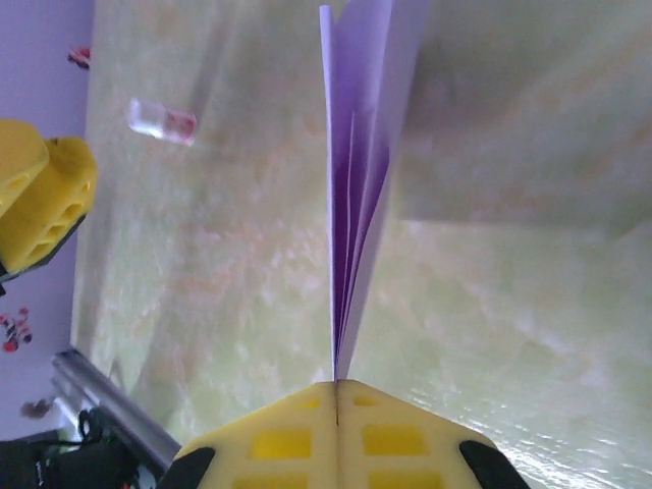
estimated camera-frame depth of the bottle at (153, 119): 333 millimetres
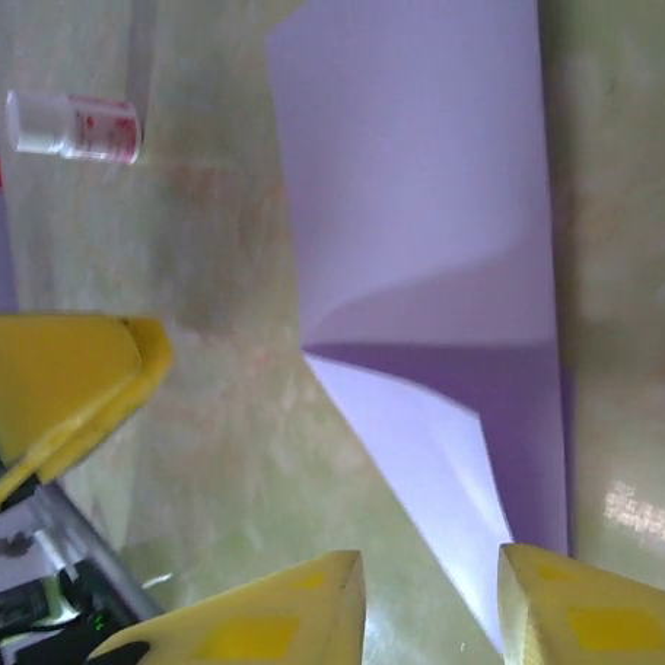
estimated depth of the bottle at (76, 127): 259 millimetres
